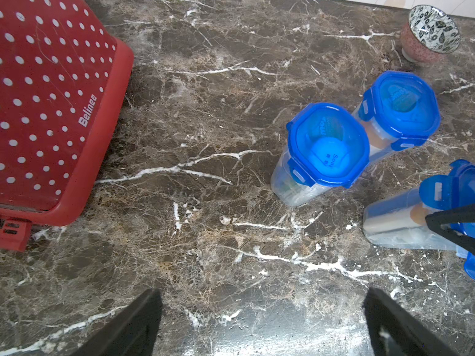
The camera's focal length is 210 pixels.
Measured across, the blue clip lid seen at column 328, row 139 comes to 8.5 cm.
